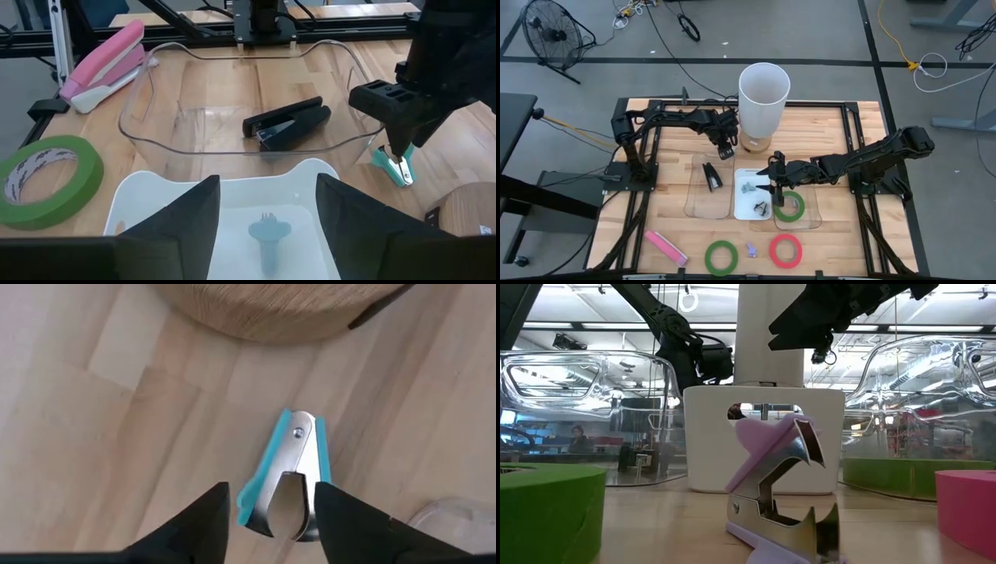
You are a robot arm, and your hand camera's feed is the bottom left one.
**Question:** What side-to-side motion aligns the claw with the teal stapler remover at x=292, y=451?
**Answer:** Right 1.0 cm.

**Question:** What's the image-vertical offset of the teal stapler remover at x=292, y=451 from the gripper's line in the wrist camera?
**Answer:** Up 0.9 cm.

